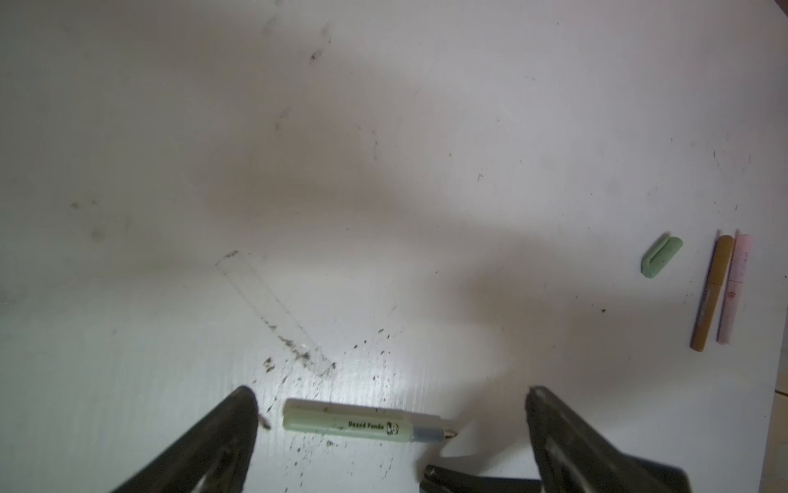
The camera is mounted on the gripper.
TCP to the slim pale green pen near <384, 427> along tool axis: 1.9 inches.
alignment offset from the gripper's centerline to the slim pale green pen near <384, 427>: Left by 0.2 inches, down by 3.7 inches.
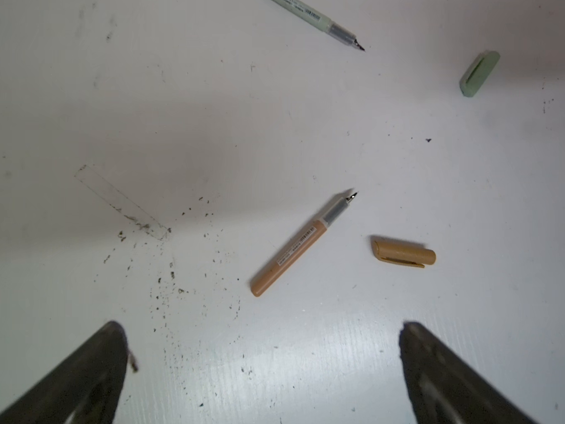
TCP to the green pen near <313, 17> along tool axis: 9.7 inches.
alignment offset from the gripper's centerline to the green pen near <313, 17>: Right by 1.9 inches, up by 3.8 inches.
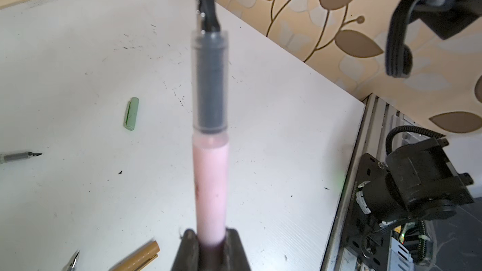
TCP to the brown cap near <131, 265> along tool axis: 3.9 inches.
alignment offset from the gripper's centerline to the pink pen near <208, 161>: Left by 0.0 inches, up by 1.6 inches.
